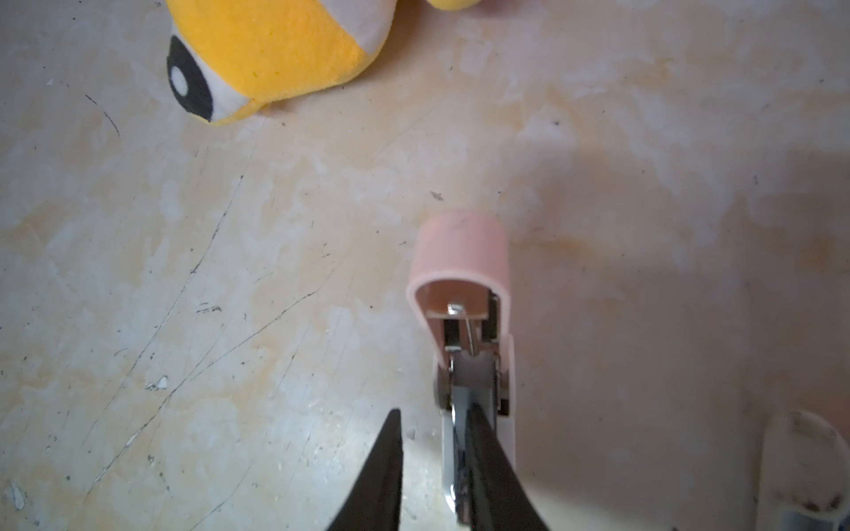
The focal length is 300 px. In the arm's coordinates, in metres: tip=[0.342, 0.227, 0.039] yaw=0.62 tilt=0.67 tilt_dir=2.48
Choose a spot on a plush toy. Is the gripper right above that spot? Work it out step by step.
Plush toy: pixel (252, 52)
Going straight down, the gripper lands at: (434, 418)
Error right in the picture ≈ -0.059 m
Error up in the picture ≈ 0.119 m
Picture right, in the arm's axes = (cos(yaw), sin(yaw)) = (cos(0.62), sin(0.62)) = (0.814, 0.581)
Picture up, in the arm's axes = (-sin(yaw), cos(yaw)) = (-0.581, 0.814)
Move = error right · picture right + error up · picture up = -0.059 · (0.814, 0.581) + 0.119 · (-0.581, 0.814) = (-0.117, 0.063) m
New position = tip + move = (0.342, 0.227) + (-0.117, 0.063) = (0.225, 0.290) m
Length of the move = √((-0.117)² + 0.063²) = 0.133 m
Lined up (within 0.02 m)? 0.133 ≥ 0.02, so no
